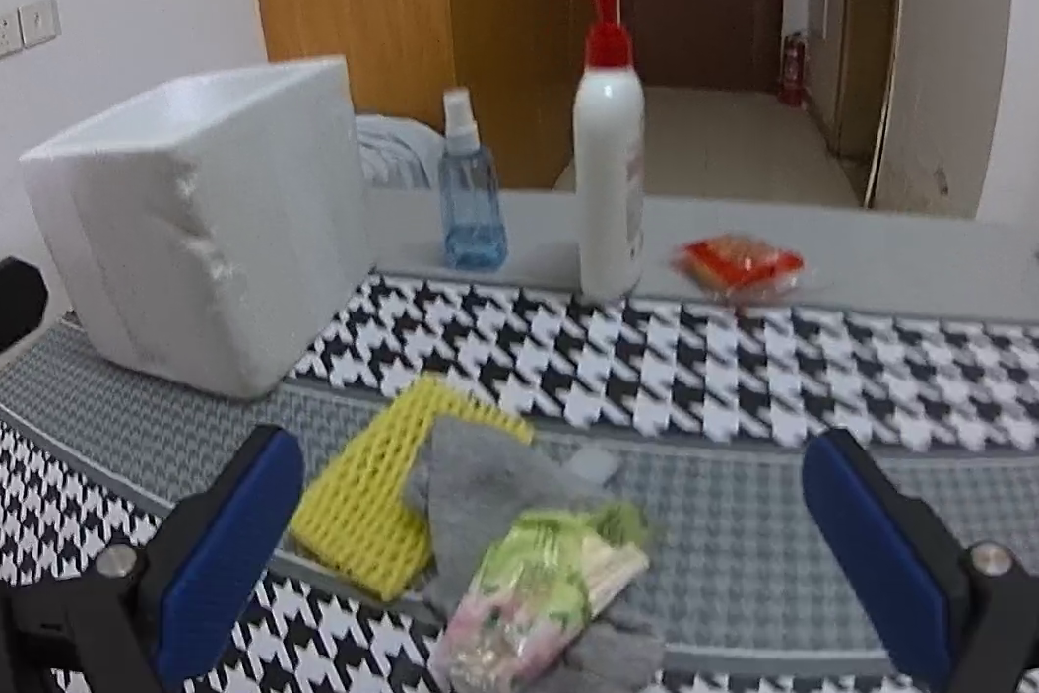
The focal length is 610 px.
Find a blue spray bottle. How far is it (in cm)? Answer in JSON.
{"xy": [471, 188], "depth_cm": 41.3}
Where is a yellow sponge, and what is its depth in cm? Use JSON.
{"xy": [351, 518], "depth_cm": 23.3}
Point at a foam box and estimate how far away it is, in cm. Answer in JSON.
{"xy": [203, 211], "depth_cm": 26.2}
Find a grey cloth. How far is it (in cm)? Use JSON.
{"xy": [477, 478], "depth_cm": 22.4}
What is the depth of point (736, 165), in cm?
259.1
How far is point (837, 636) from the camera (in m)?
0.18
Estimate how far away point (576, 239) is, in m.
0.47
